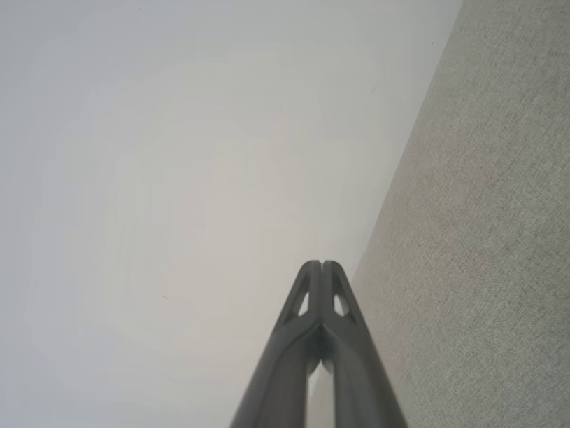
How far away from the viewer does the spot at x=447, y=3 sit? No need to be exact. 0.46m
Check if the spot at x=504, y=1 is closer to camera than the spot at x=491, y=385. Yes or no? No
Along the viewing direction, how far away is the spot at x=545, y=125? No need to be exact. 0.17m
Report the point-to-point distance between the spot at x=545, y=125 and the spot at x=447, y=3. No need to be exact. 0.40m
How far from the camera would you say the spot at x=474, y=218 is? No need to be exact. 0.22m
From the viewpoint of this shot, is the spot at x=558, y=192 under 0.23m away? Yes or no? Yes
